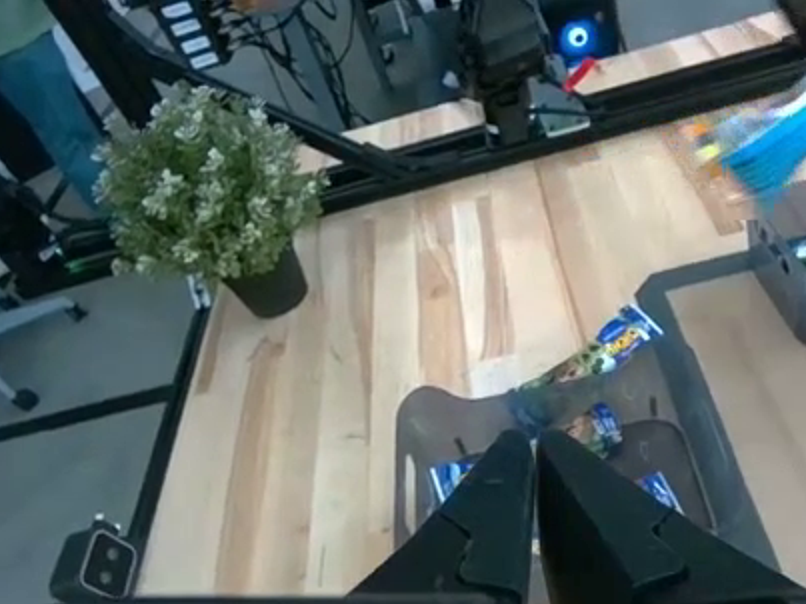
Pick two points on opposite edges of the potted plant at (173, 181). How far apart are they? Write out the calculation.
Actual span ≈ 17.8 cm
Edges: (96, 157), (307, 224)
Span in the image = √((307 − 96)² + (224 − 157)²) = 221 px
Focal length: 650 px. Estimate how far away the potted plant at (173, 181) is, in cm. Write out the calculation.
Depth = focal length × actual span / span in the image = 650 × 17.8 / 221 = 52.4 cm
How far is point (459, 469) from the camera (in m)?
0.456
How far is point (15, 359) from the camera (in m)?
2.192
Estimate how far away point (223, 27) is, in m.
1.662
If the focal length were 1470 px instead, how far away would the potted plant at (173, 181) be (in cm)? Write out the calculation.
Depth = focal length × actual span / span in the image = 1470 × 17.8 / 221 = 118.4 cm
